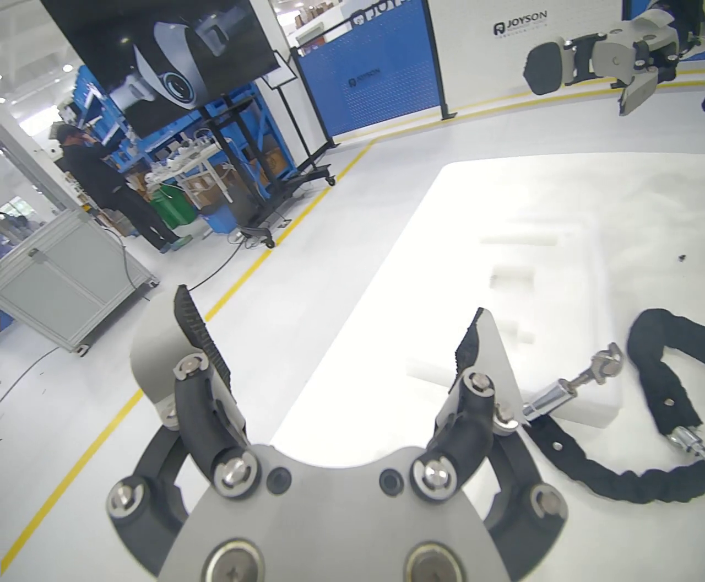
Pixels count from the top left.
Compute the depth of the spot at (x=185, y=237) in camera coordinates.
320.5 centimetres
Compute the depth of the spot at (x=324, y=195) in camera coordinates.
252.2 centimetres
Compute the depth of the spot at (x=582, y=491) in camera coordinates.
20.4 centimetres
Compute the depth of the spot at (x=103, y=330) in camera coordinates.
232.0 centimetres
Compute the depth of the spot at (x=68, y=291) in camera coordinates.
202.7 centimetres
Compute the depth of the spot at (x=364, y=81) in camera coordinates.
282.3 centimetres
